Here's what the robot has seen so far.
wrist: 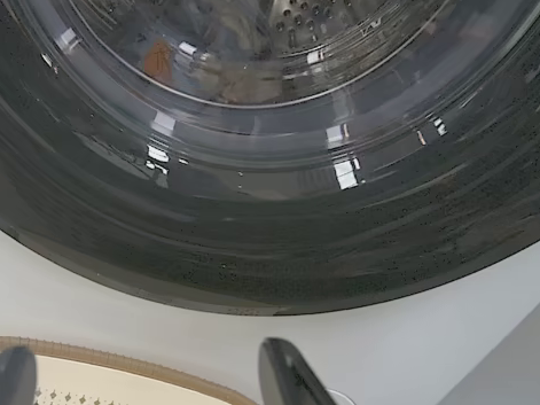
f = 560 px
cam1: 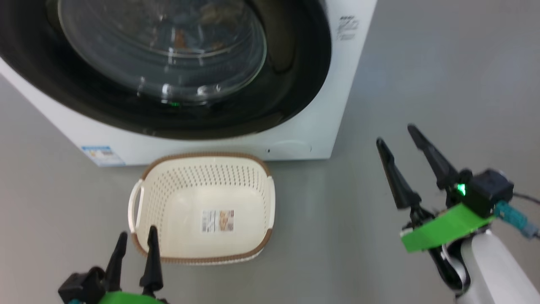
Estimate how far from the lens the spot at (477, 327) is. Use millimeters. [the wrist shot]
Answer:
About 449 millimetres.
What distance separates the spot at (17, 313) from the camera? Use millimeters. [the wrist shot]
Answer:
About 393 millimetres.
